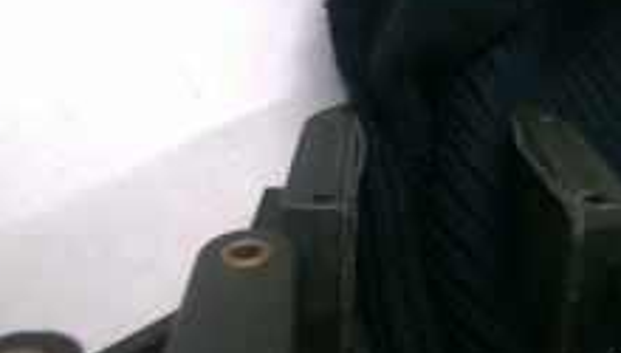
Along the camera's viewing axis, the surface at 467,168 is 0.09 m out.
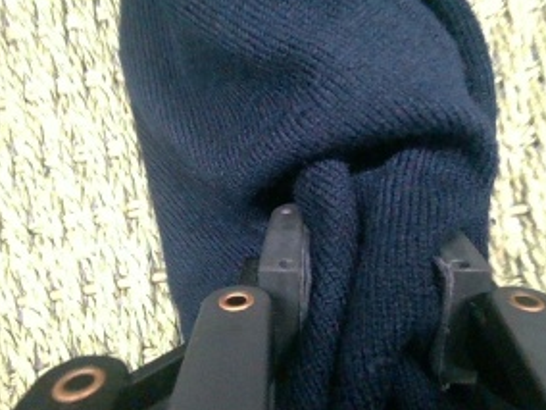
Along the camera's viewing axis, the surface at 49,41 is 0.16 m out.
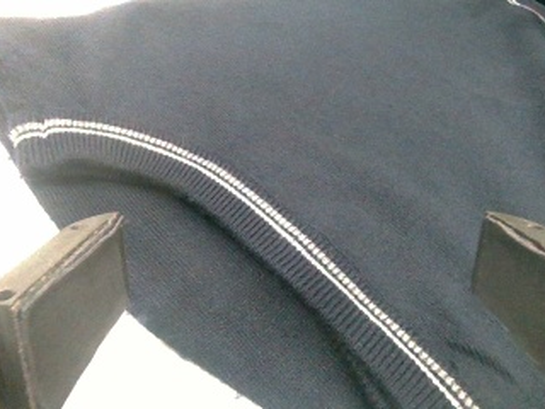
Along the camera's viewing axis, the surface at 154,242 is 0.14 m out.
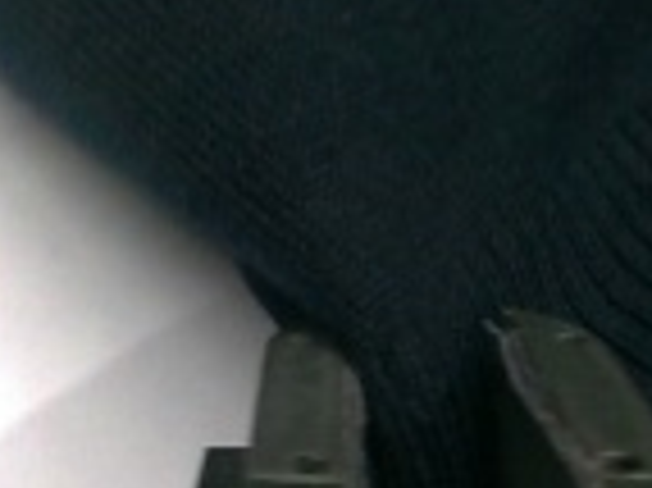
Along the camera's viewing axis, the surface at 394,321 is 0.10 m out.
